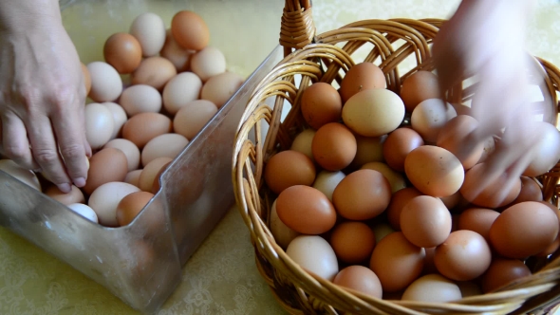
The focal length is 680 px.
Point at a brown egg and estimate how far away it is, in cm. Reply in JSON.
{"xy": [490, 191], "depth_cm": 63.5}
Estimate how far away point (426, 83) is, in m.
0.707
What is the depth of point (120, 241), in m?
0.599
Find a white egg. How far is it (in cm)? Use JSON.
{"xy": [432, 289], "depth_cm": 58.8}
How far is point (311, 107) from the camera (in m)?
0.702
